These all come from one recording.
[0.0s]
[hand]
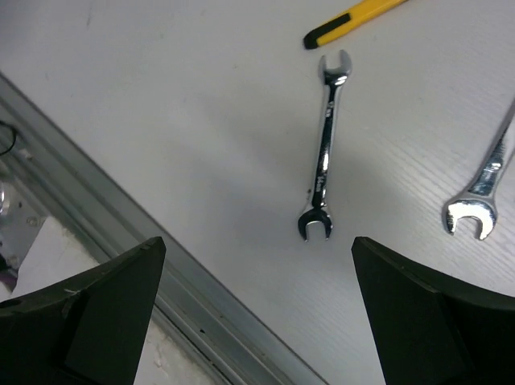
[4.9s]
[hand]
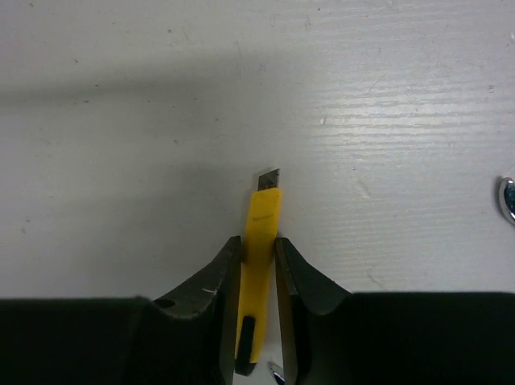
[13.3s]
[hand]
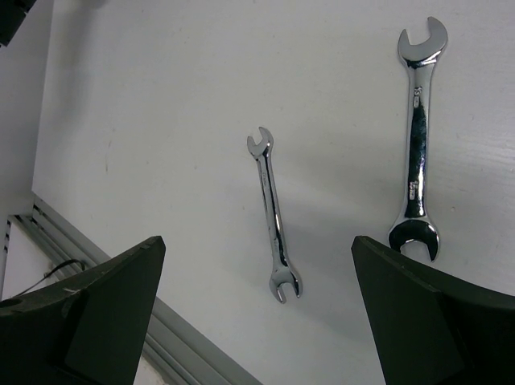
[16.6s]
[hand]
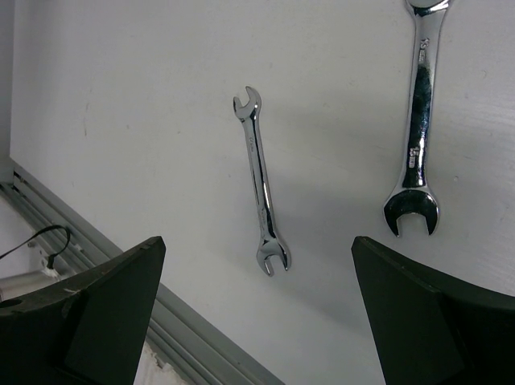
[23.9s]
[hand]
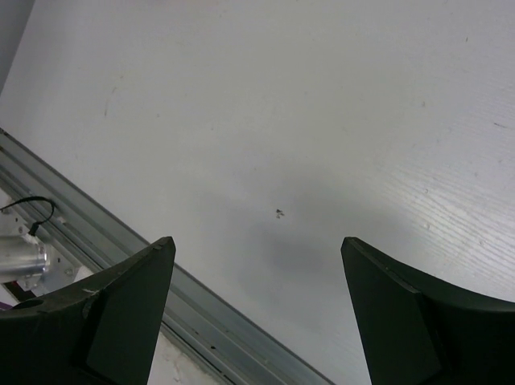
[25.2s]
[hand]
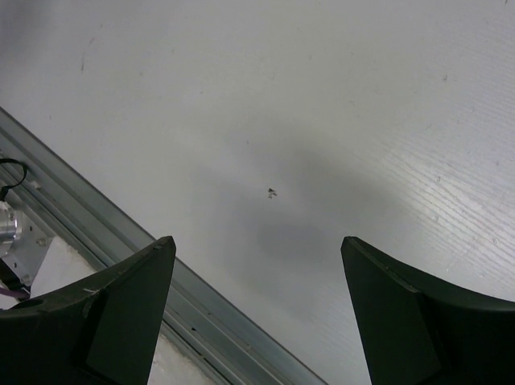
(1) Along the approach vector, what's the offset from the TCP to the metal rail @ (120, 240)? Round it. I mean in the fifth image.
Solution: 6 in
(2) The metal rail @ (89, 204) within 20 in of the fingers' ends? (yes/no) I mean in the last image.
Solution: yes
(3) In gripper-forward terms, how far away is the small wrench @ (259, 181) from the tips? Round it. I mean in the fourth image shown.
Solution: 4 in
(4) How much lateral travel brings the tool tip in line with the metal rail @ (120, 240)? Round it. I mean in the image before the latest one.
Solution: left by 7 in
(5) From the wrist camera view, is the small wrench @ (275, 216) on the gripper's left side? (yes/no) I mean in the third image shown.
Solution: no
